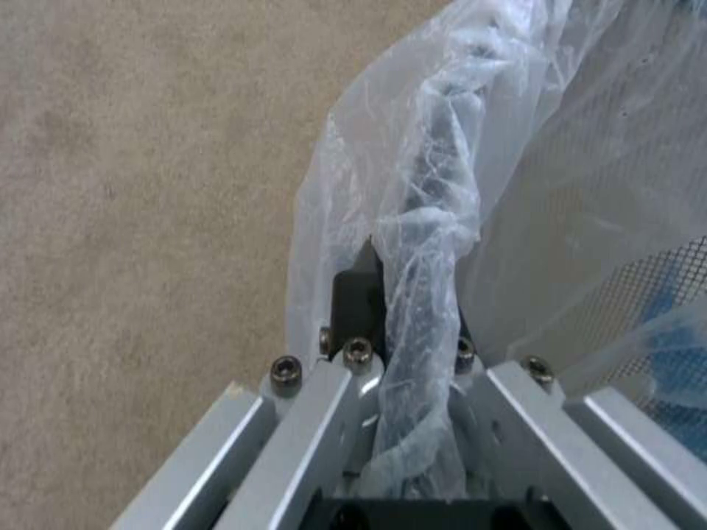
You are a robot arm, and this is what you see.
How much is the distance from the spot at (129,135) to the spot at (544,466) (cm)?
50 cm

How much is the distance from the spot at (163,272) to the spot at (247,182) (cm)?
12 cm

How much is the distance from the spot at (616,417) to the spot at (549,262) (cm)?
16 cm

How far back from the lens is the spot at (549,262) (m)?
0.22 m

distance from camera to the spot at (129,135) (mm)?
428 mm

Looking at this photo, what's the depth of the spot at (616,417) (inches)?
3 in

